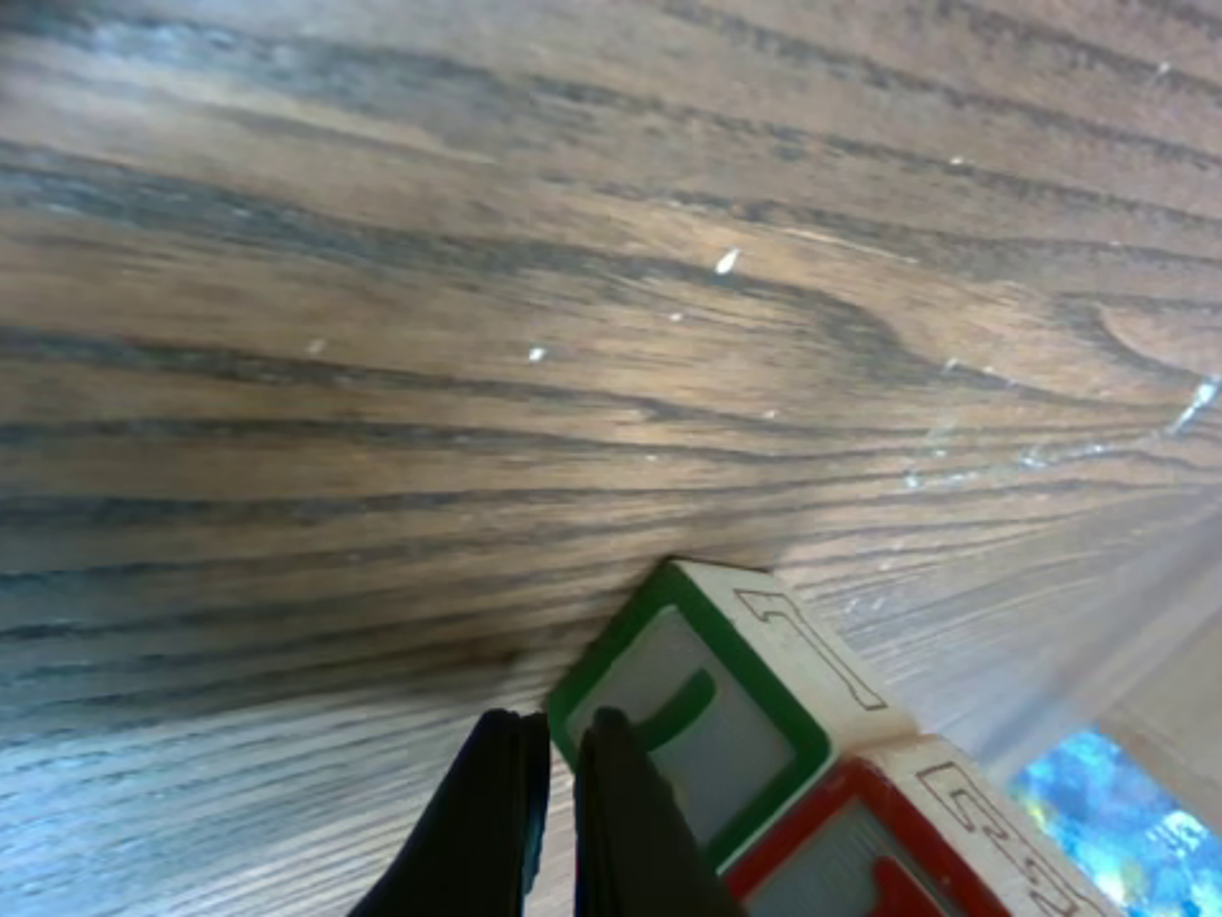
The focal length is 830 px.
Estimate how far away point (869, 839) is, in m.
0.082
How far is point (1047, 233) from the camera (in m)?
0.101
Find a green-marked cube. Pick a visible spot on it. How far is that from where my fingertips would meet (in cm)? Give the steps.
Where the fingertips would meet: at (523, 754), depth ~ 9.5 cm
Green-marked cube: at (747, 696), depth ~ 9.2 cm
Forward = object depth - fingertip depth = 9.2 - 9.5 = -0.3 cm
Right of the fingertips ~ 2.5 cm
Down from the fingertips ~ -0.8 cm
Distance = sqrt(forward**2 + right**2 + down**2) = sqrt((-0.3)**2 + 2.5**2 + (-0.8)**2) = 2.6 cm
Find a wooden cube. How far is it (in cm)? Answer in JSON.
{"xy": [905, 841], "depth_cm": 8.0}
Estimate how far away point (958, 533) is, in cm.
16.3
